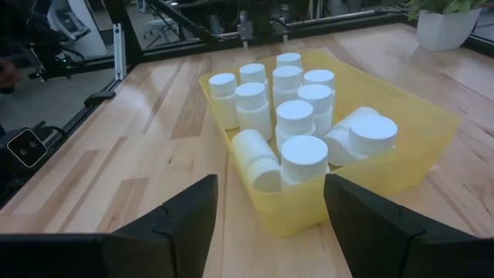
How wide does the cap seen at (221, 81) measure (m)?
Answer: 0.034 m
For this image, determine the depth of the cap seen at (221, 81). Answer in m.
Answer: 0.326 m
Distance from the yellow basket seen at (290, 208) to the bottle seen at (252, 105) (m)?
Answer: 0.138 m
